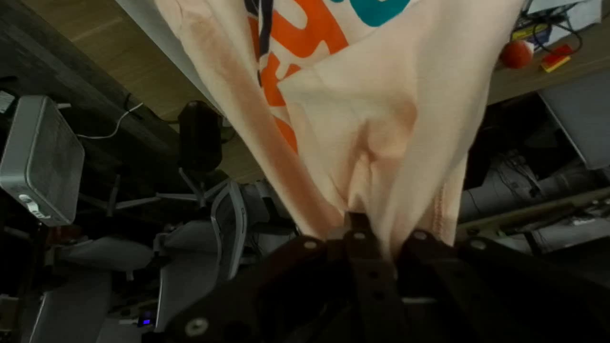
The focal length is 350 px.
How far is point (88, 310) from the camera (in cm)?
241.3
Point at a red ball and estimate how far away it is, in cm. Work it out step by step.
Location: (517, 53)
Opposite edges: (516, 40), (516, 68)
Apparent span = 68 - 40 = 28 px
Real span: about 7.3 cm
Distance from the camera = focal length * real span / apparent span = 350 * 7.3 / 28 = 91.2 cm
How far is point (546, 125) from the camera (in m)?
1.984
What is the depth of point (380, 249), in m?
0.128
